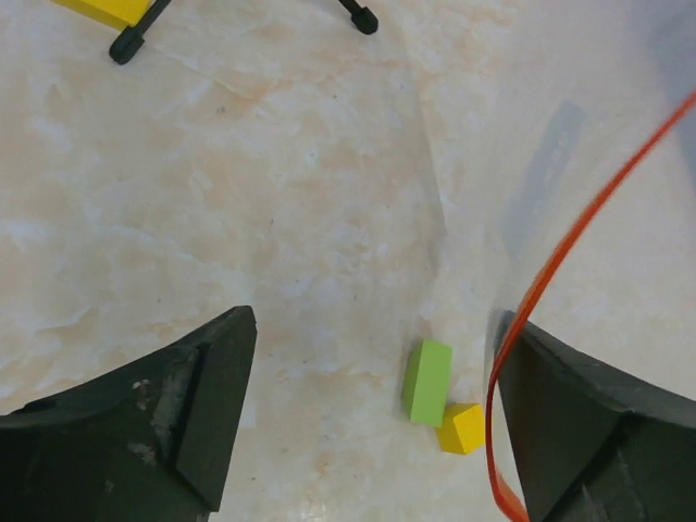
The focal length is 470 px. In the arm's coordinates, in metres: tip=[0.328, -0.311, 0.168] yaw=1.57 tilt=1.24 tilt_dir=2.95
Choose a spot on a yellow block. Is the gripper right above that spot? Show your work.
Yellow block: pixel (459, 434)
Where the gripper would land: (248, 366)
Gap right in the image: about 0.133 m
Gap up in the image: about -0.039 m
Image right, in the arm's axes = (cos(yaw), sin(yaw)) = (cos(1.57), sin(1.57)) = (0.001, 1.000)
Image up, in the arm's axes = (-sin(yaw), cos(yaw)) = (-1.000, 0.001)
Move = gap right * image right + gap up * image up = 0.133 * (0.001, 1.000) + (-0.039) * (-1.000, 0.001) = (0.039, 0.133) m
Target = tip + move = (0.328, -0.311) + (0.039, 0.133) = (0.367, -0.178) m
Length of the move = sqrt(0.039^2 + 0.133^2) = 0.139 m
Lined up (within 0.02 m)? 0.139 >= 0.02, so no
